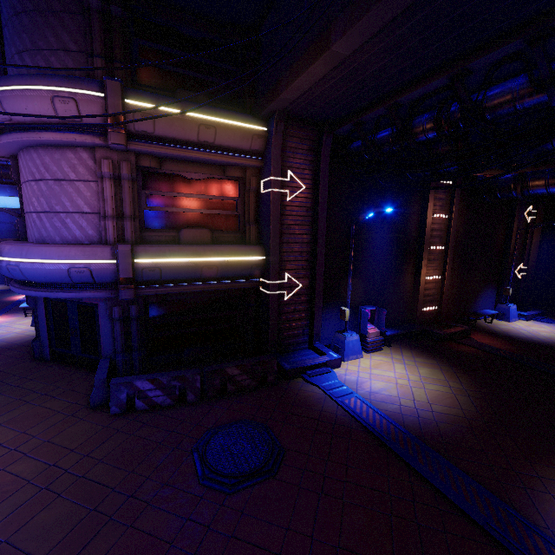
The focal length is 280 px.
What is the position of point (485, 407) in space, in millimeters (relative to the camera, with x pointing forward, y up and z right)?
(8602, -4019, 6438)

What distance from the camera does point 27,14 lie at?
806 centimetres

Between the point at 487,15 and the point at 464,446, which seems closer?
the point at 487,15

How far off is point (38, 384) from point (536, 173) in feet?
75.1

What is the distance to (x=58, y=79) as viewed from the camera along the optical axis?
754 cm

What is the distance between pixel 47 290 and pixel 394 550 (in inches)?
428

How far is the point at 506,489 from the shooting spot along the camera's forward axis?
5.80 meters

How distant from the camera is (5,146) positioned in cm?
871

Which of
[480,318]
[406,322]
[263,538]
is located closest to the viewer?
[263,538]

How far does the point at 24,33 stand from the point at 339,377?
1474 cm

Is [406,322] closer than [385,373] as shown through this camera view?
No

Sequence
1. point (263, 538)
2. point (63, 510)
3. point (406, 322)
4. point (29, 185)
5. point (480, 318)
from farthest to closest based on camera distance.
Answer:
point (480, 318)
point (406, 322)
point (29, 185)
point (63, 510)
point (263, 538)

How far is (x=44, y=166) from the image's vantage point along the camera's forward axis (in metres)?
8.71

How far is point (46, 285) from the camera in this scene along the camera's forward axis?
29.0 feet

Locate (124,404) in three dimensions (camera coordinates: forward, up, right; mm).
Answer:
(7941, -3636, -4380)

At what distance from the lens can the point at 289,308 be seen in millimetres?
11438

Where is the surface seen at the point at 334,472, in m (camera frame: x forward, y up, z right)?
(6.13, -4.30, 1.26)

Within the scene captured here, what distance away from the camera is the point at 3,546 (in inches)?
180

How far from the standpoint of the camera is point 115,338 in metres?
9.63

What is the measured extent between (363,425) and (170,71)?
12795 millimetres

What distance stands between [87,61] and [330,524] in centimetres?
1326

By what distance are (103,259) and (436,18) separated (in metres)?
9.94

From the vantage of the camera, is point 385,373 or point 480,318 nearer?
point 385,373
